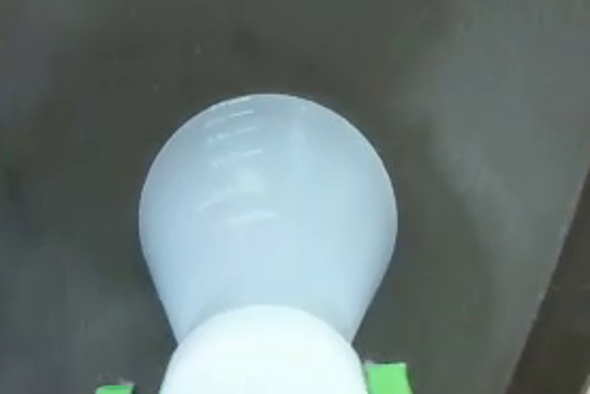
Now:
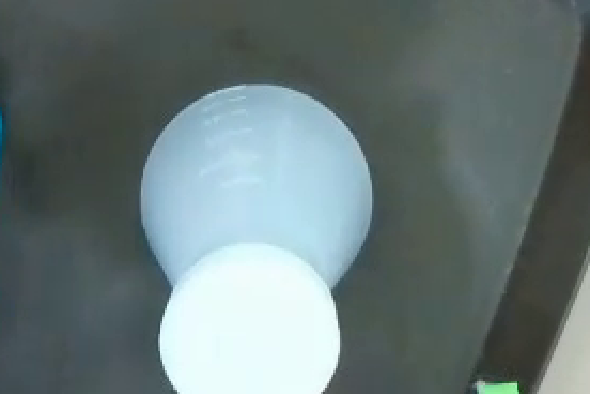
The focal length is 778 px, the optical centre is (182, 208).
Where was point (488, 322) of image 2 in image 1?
[518, 350]
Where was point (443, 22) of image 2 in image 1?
[473, 24]
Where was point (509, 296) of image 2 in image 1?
[542, 323]
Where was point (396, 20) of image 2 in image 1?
[422, 22]
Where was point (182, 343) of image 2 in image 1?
out of view
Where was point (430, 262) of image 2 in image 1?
[457, 287]
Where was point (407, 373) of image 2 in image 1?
out of view
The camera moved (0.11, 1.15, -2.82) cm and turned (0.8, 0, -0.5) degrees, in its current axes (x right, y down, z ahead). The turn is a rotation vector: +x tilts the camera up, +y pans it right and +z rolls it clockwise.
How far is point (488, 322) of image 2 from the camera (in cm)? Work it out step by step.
In image 1: (518, 350)
Lens distortion: too large to triangulate
Depth ≈ 29.6 cm
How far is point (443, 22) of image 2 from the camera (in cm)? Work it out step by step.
In image 1: (473, 24)
Lens distortion: too large to triangulate
Depth ≈ 27.0 cm
